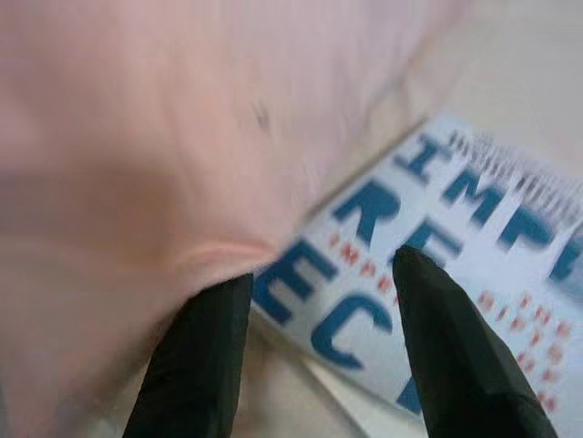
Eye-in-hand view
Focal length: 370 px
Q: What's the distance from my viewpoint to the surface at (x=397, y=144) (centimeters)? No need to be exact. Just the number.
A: 20
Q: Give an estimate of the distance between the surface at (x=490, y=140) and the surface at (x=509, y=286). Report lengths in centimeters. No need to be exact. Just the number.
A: 9
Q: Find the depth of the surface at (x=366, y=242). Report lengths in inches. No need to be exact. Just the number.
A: 6
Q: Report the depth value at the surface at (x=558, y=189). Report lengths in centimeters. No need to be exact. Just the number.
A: 20
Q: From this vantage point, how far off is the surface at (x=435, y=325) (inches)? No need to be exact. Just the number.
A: 3
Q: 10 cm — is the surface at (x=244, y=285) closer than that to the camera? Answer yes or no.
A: yes
